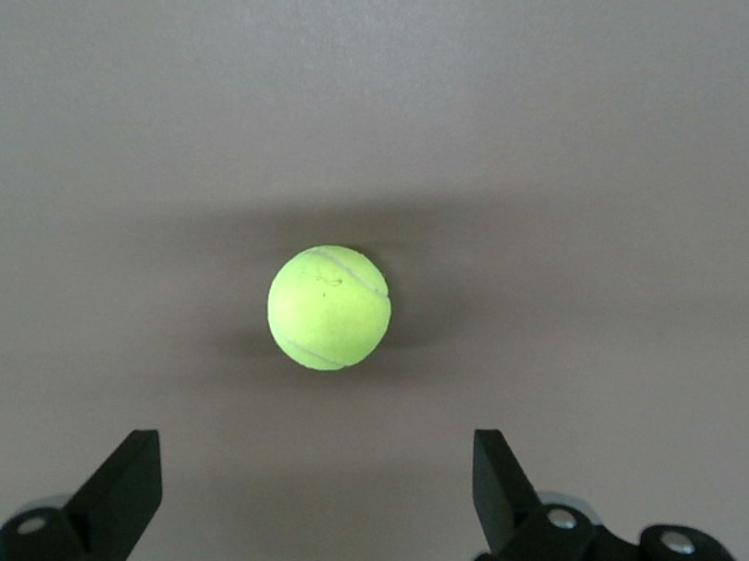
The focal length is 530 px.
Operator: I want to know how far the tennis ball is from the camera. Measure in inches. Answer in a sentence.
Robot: The range from the camera to the tennis ball is 10.4 in.
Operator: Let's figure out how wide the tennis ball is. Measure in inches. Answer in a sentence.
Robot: The width across the tennis ball works out to 2.5 in.
